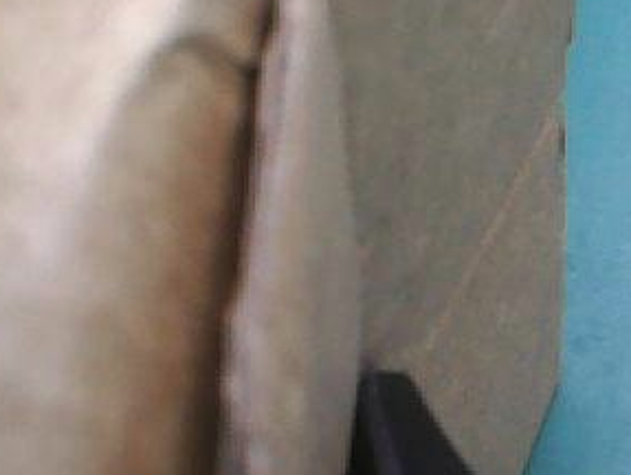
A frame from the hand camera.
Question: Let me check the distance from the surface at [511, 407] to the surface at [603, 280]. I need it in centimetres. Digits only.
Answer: 5.5

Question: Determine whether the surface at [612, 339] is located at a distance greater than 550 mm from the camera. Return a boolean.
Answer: false

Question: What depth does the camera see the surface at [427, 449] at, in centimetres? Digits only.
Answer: 10.0

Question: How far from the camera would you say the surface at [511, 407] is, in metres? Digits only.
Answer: 0.197

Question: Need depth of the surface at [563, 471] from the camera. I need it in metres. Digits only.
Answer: 0.226

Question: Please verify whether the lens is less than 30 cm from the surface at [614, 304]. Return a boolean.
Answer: true

